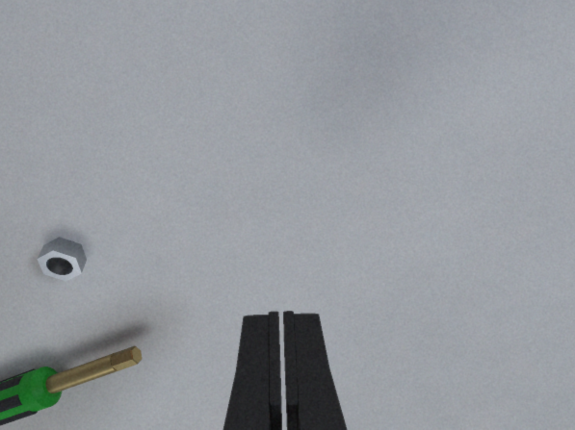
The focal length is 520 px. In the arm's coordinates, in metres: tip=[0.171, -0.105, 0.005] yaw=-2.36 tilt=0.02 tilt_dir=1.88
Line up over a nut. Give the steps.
Nut: pixel (61, 265)
Spot straight below the gripper: (278, 200)
Offset right in the picture: about -0.075 m
Offset up in the picture: about -0.024 m
Picture right, in the arm's axes = (cos(yaw), sin(yaw)) = (cos(-2.36), sin(-2.36)) = (-0.710, -0.704)
Picture up, in the arm's axes = (-sin(yaw), cos(yaw)) = (0.704, -0.710)
Move = offset right * picture right + offset up * picture up = -0.075 * (-0.710, -0.704) + (-0.024) * (0.704, -0.710) = (0.036, 0.070) m
New position = tip + move = (0.171, -0.105) + (0.036, 0.070) = (0.207, -0.035) m
Length of the move = sqrt(0.036^2 + 0.070^2) = 0.079 m
Lined up to begin with (within 0.02 m)? 0.079 >= 0.02, so no
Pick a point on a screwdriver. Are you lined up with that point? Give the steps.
Screwdriver: pixel (39, 389)
Spot straight below the gripper: (278, 200)
Offset right in the picture: about -0.098 m
Offset up in the picture: about -0.085 m
Picture right, in the arm's axes = (cos(yaw), sin(yaw)) = (cos(-2.36), sin(-2.36)) = (-0.710, -0.704)
Picture up, in the arm's axes = (-sin(yaw), cos(yaw)) = (0.704, -0.710)
Move = offset right * picture right + offset up * picture up = -0.098 * (-0.710, -0.704) + (-0.085) * (0.704, -0.710) = (0.010, 0.129) m
New position = tip + move = (0.171, -0.105) + (0.010, 0.129) = (0.181, 0.024) m
Length of the move = sqrt(0.010^2 + 0.129^2) = 0.129 m
Lined up (within 0.02 m)? 0.129 >= 0.02, so no
